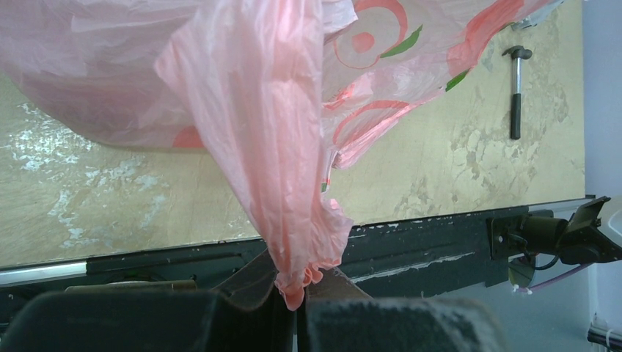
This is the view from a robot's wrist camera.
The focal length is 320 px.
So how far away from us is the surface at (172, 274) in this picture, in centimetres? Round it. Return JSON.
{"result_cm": 29}
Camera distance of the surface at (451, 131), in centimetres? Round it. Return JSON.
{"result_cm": 48}
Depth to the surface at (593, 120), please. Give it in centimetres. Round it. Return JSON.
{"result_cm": 70}
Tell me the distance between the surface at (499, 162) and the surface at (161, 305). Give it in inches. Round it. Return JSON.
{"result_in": 24}
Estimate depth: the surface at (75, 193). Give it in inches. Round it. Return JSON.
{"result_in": 10}
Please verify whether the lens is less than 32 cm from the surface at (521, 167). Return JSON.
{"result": false}
